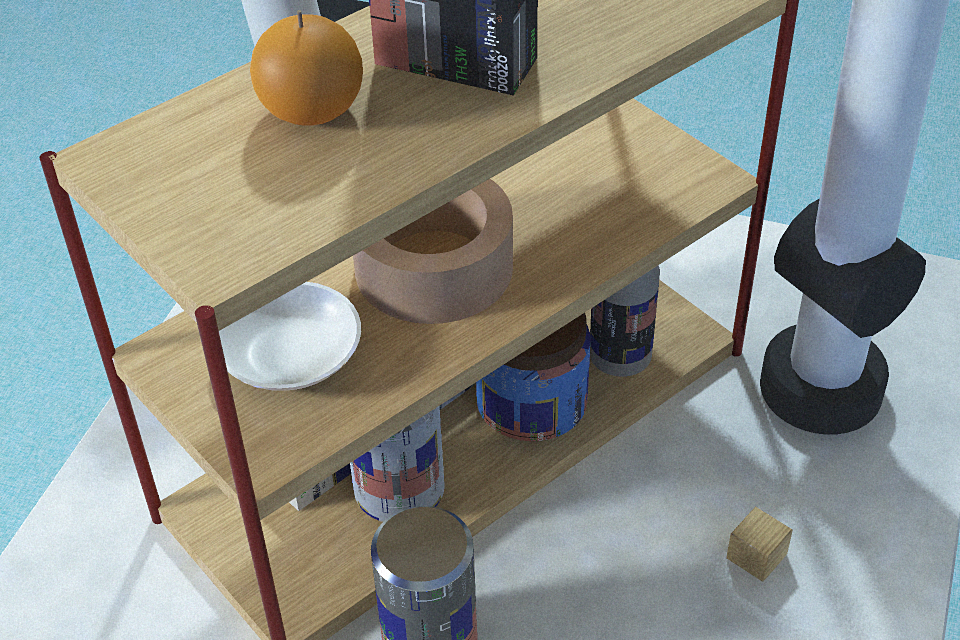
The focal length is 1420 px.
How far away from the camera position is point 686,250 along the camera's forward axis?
4.179 feet

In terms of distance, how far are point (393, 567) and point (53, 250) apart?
67.73 inches

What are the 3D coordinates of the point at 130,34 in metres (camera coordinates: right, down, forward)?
(-0.714, -0.583, 2.904)

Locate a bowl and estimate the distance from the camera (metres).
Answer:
(293, 339), 0.945 metres

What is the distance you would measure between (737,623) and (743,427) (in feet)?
0.596

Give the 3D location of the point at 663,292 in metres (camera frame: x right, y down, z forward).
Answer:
(0.156, -0.023, 1.212)

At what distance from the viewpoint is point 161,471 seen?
3.643 ft

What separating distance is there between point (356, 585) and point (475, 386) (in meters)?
0.206

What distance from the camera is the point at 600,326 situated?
1.117 m

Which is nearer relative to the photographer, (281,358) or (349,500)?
(281,358)

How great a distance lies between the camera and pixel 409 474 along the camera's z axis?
1003mm

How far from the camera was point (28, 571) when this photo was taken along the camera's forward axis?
1047 mm

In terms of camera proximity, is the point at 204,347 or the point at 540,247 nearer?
the point at 204,347

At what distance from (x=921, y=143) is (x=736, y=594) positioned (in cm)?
178.2

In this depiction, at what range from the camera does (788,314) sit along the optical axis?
1.215 m

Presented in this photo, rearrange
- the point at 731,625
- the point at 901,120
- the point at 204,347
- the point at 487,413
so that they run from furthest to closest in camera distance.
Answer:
the point at 487,413
the point at 731,625
the point at 901,120
the point at 204,347

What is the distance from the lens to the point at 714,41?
0.908 metres

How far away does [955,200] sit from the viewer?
2494mm
